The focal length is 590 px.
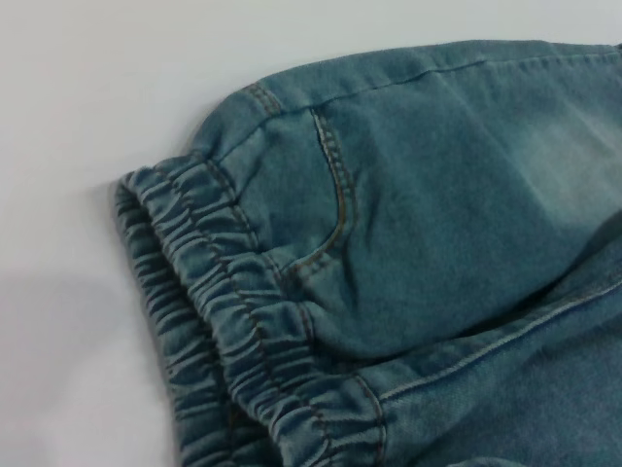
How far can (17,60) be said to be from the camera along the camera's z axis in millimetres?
285

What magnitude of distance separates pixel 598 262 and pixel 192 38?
285mm

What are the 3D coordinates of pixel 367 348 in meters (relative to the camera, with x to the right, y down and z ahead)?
(0.030, 0.054, 0.286)

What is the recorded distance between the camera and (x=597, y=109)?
0.50m

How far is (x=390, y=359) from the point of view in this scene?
0.957 ft

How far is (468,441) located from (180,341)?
5.69 inches

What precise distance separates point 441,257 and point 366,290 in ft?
0.20

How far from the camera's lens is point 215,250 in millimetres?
279

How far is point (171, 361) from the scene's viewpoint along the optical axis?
0.826 ft

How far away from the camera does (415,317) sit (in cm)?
30.9

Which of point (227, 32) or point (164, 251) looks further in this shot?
point (227, 32)

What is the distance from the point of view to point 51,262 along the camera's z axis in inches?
10.13

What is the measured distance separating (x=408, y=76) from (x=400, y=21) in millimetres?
57

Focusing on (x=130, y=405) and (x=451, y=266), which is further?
(x=451, y=266)

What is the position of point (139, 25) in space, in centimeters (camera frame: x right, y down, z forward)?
(-9.1, -11.6, 32.8)

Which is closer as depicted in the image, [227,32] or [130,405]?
[130,405]

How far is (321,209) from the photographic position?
12.59 inches
